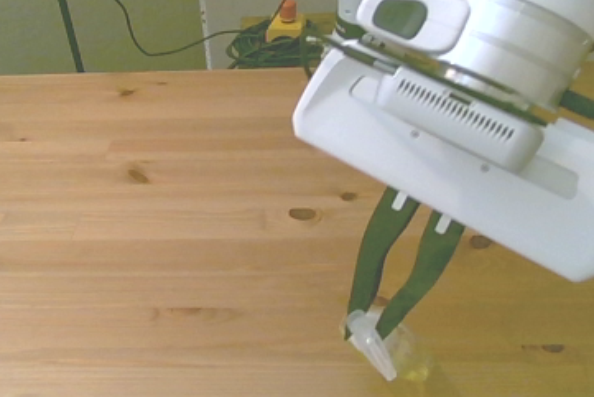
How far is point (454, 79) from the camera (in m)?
0.371
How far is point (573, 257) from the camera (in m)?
0.348
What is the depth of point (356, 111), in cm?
40.5
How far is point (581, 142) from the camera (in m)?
0.351
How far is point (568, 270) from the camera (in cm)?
34.9
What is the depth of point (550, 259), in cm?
35.3
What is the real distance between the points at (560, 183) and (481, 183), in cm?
4.1
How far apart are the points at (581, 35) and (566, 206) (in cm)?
9.6
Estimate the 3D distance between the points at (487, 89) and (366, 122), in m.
0.076
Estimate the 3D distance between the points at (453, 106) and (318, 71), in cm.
8.7
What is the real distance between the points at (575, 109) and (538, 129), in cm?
2.6
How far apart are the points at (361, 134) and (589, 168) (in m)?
0.129
